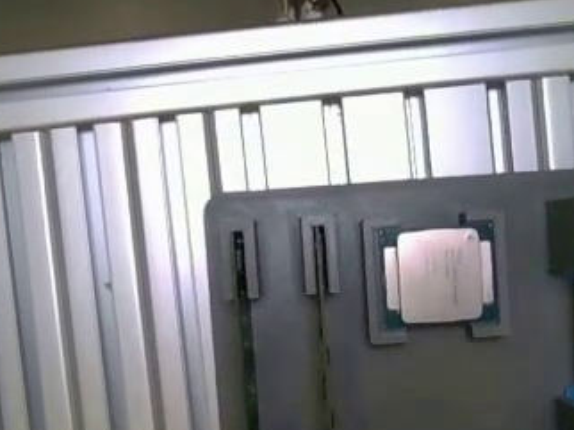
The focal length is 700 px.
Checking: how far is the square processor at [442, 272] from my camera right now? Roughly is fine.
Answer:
32 centimeters
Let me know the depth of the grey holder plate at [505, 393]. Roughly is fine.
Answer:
33 centimeters
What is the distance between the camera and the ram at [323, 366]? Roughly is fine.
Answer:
33 centimeters
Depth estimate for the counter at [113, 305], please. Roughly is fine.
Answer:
34 centimeters
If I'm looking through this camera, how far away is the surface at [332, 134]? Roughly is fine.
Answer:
35 centimeters
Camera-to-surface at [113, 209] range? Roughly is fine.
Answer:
34 centimeters
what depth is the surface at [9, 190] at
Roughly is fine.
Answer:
34 centimeters
